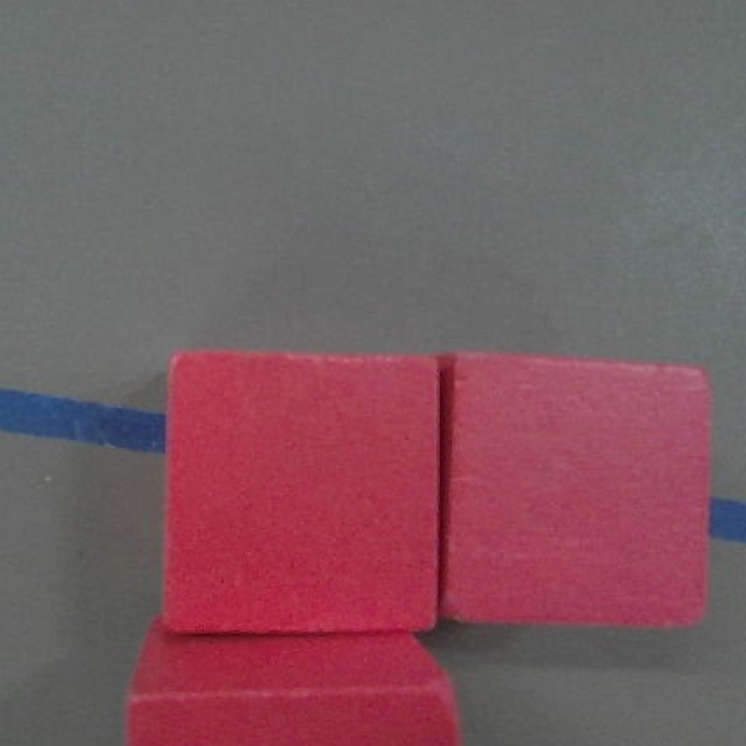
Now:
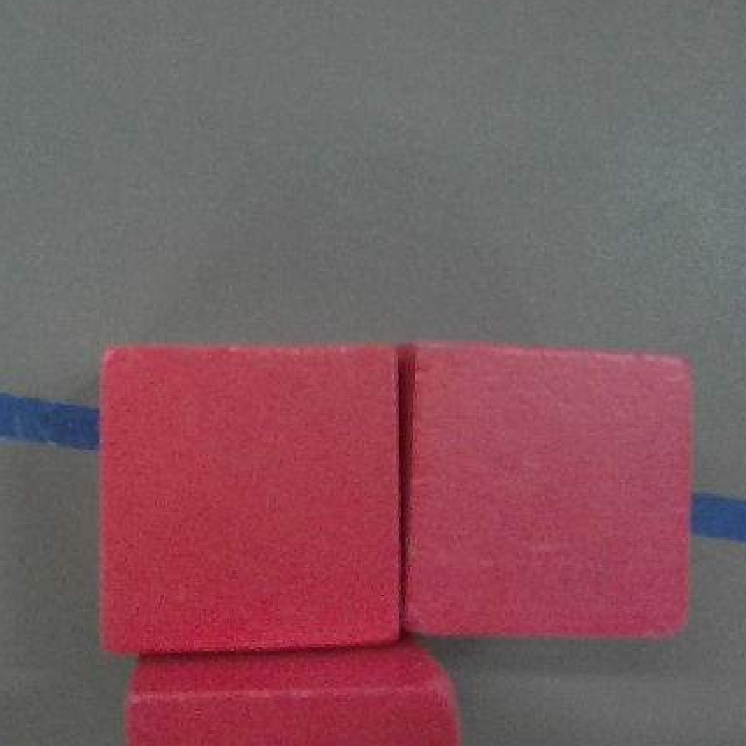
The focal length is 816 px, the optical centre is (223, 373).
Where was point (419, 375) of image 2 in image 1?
[458, 383]
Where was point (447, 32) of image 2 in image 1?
[479, 63]
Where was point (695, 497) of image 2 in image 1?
[714, 500]
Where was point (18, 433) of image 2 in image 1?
[77, 435]
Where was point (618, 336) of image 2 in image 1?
[639, 349]
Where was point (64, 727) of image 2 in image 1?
[117, 711]
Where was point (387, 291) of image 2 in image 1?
[422, 305]
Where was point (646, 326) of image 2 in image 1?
[666, 339]
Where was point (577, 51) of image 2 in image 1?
[601, 81]
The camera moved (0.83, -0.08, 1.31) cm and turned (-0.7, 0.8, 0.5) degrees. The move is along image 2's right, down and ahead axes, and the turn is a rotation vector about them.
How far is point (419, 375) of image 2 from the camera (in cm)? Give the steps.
Match in image 1: (458, 383)
Lens distortion: small
Without the rotation = (458, 383) rotated by (0.7, -0.8, -0.5) degrees = (446, 371)
Shift in x = 446 - 419 = 27 px
Pixels from centre = 446 - 223 = 223 px
Depth = (focal length * move right - pixels from centre * move ahead) / shift = (816 * 0.83 - 223 * 1.31) / 27 = (677.28 - 292.13) / 27 = 385.15 / 27 = 14.3 cm
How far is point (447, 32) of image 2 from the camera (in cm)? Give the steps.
Match in image 1: (479, 63)
Lens distortion: small
Without the rotation = (479, 63) rotated by (0.7, -0.8, -0.5) degrees = (465, 51)
Shift in y = 51 - 32 = 19 px
Pixels from centre = 51 - 373 = -322 px
Depth = (focal length * move down - pixels from centre * move ahead) / shift = (816 * (-0.08) - (-322) * 1.31) / 19 = (-65.28 - (-421.82)) / 19 = 356.54 / 19 = 18.8 cm
